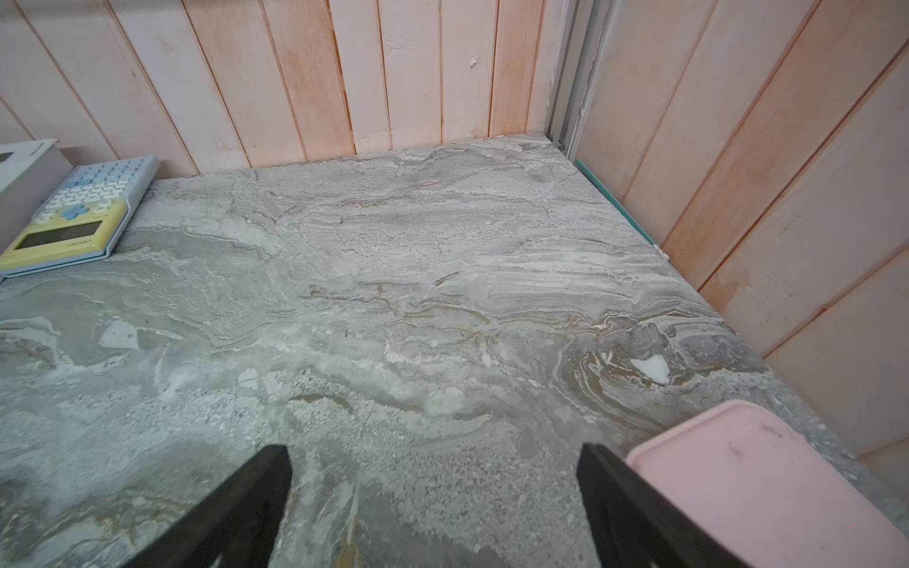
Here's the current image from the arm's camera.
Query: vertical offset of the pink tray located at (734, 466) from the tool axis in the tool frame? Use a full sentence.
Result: In gripper coordinates, the vertical correction needed to align with the pink tray located at (734, 466) is 45 mm down.
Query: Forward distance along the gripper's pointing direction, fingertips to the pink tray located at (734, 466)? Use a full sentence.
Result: The along-axis distance from the fingertips to the pink tray located at (734, 466) works out to 31 mm.
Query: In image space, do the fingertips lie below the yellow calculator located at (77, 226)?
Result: Yes.
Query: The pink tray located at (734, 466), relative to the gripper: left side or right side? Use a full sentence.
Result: Horizontally, the pink tray located at (734, 466) is offset from the gripper to the right.
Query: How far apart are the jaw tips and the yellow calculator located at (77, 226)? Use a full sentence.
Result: The straight-line distance between the gripper tips and the yellow calculator located at (77, 226) is 392 mm.
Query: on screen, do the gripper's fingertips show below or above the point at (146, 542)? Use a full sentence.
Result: In the picture, the gripper's fingertips are above the point at (146, 542).
